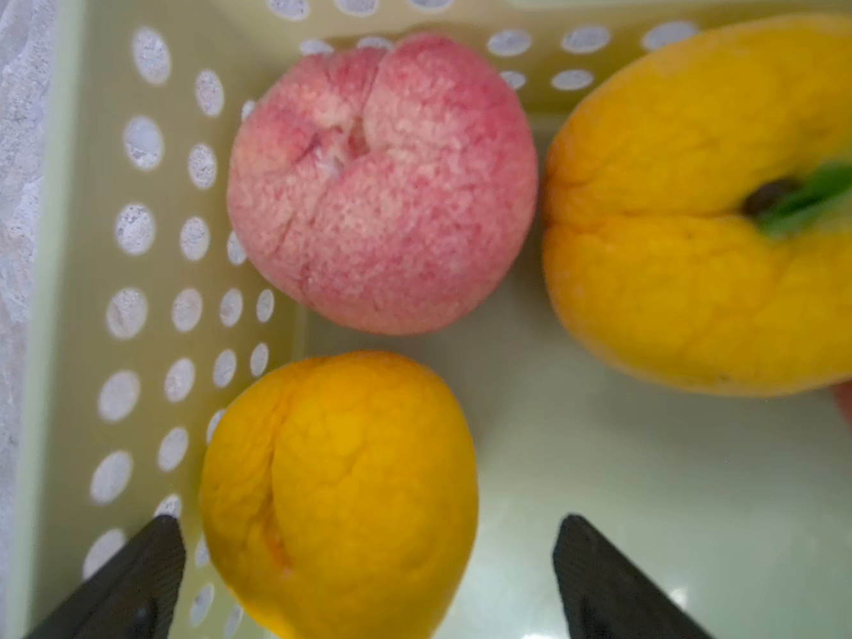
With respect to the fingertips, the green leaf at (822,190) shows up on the right side of the frame.
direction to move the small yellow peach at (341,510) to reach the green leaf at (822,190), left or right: right
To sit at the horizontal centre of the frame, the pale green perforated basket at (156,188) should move right.
